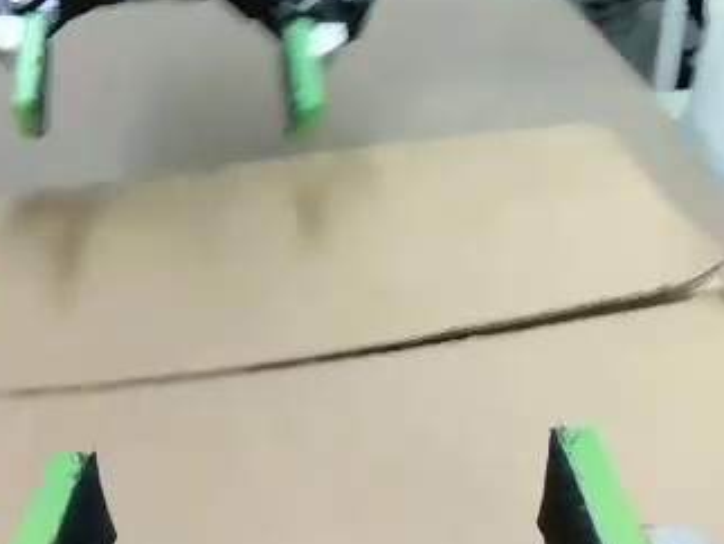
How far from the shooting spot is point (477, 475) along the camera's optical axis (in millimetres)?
222

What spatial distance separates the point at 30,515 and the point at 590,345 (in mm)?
190

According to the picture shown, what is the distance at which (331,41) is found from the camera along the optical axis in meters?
0.279

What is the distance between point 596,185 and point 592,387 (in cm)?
10.8

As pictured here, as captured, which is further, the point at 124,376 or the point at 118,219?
the point at 118,219

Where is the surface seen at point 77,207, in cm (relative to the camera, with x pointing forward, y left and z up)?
(32.8, 11.9, 2.6)

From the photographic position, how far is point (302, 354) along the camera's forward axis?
0.259m

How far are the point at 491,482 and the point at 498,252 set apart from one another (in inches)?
3.85

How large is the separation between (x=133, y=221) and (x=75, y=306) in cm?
5.2

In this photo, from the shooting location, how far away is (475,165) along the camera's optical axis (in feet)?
1.104

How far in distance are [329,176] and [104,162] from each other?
0.849ft

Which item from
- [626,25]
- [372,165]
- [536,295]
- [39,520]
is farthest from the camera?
[626,25]

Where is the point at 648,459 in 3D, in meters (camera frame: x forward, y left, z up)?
(0.222, -0.083, -0.054)

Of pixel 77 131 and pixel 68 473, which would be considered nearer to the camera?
pixel 68 473

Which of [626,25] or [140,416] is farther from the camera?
[626,25]

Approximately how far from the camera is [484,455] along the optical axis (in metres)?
0.228

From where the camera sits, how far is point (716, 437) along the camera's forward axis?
22.5 centimetres

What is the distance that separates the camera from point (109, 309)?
27.8cm

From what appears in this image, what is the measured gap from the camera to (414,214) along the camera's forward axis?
1.030 ft

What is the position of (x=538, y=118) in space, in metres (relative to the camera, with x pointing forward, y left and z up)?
(0.567, -0.127, 0.108)

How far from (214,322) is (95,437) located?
5.9cm

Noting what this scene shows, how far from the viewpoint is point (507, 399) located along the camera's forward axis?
24.3cm

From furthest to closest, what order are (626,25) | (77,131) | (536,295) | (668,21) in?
(626,25), (668,21), (77,131), (536,295)
